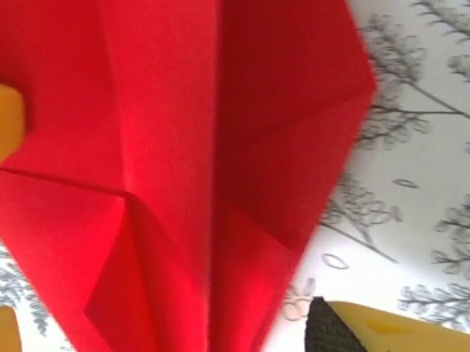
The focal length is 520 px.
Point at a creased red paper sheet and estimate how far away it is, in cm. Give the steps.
Location: (163, 15)
Opposite edges: (28, 129), (355, 129)
Size in the image = 355 − 28 = 327 px
Actual size ≈ 8.5 cm
Distance from the camera = focal length × actual size / size in the image = 520 × 8.5 / 327 = 13.5 cm
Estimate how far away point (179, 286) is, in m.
0.135
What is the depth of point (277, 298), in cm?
13.6
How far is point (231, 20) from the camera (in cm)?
13.4
